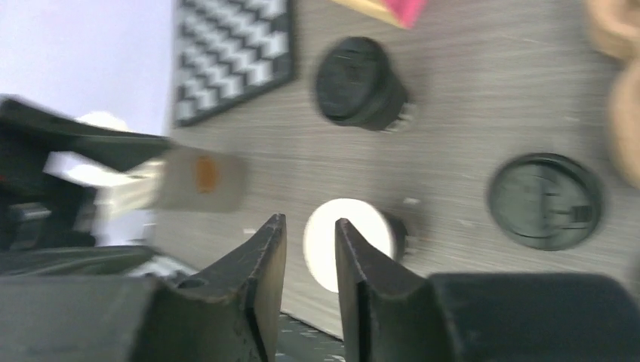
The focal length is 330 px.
**Question:** What is the depth value of the surface at (229,137)?
**Answer:** Approx. 59.9 cm

**Question:** What is the depth value of the surface at (465,196)?
**Answer:** Approx. 35.1 cm

**Question:** What is the depth value of the surface at (277,227)?
**Answer:** Approx. 12.8 cm

**Question:** What is the depth value of the surface at (212,75)?
**Answer:** Approx. 61.8 cm

**Question:** What is the depth value of the surface at (487,116)?
**Answer:** Approx. 34.5 cm

**Question:** What is the depth value of the surface at (542,219)?
**Answer:** Approx. 27.9 cm

**Question:** the surface at (393,99) further than 81 cm from cam
Write 1 for yes and 0 for no.
**Answer:** 0

**Question:** I need the actual distance from the surface at (229,137) to the surface at (212,75), not the on-screen one.
**Answer:** Approx. 12.8 cm

